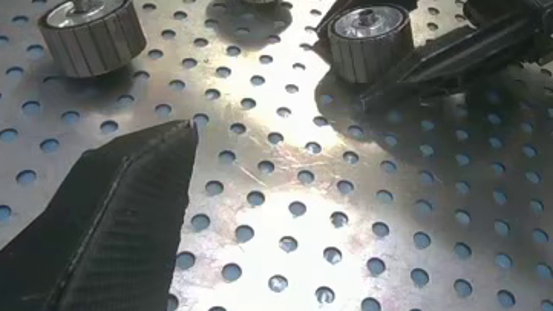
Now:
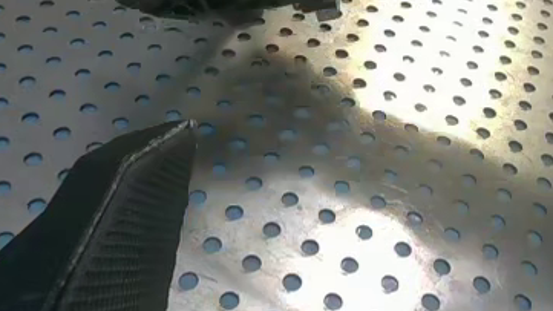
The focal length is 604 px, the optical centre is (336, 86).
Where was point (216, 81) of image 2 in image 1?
hidden
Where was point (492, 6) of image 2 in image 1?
hidden
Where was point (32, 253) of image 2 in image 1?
on the gripper
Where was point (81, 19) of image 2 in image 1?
out of view
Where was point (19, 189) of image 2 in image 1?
out of view
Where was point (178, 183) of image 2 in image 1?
on the gripper
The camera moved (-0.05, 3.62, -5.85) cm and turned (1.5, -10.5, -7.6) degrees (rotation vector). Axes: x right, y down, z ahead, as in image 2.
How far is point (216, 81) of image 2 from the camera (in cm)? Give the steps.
In image 1: hidden, so can't triangulate
Depth by eye ≈ 27.1 cm
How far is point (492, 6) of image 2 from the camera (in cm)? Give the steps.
In image 1: hidden, so can't triangulate
Depth by eye ≈ 35.6 cm
